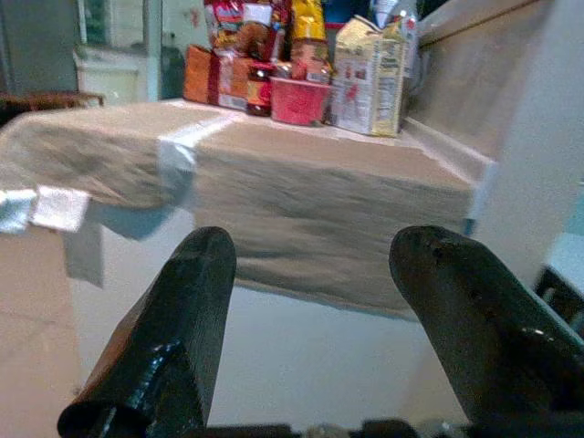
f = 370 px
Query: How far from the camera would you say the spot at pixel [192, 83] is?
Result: It's roughly 84.0 centimetres from the lens.
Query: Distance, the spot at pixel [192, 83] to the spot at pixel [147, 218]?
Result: About 45.7 centimetres apart.
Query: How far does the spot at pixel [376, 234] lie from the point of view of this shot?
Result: I'd say 45.0 centimetres.
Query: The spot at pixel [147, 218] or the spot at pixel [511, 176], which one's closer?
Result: The spot at pixel [511, 176], it seems.
